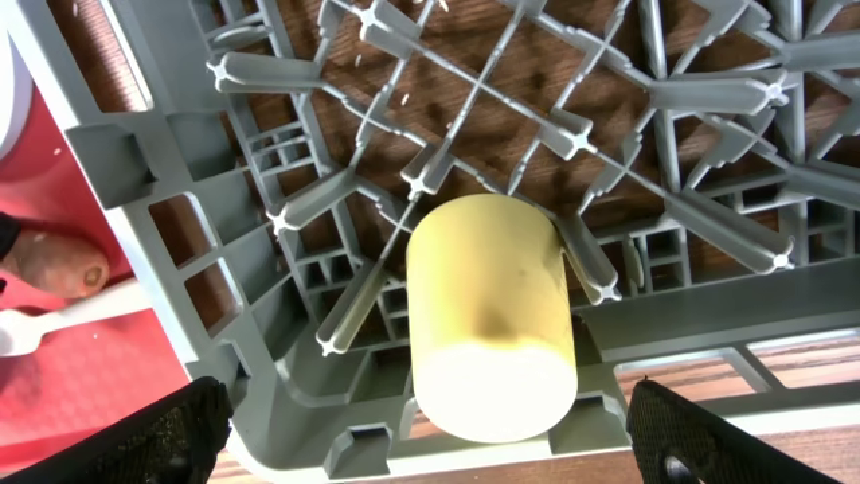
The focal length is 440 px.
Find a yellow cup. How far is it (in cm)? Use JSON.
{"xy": [491, 309], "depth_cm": 14.8}
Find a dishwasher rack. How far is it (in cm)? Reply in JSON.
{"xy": [136, 149], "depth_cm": 17.2}
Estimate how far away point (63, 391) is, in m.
0.330
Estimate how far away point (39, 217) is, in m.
0.278
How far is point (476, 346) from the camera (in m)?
0.144
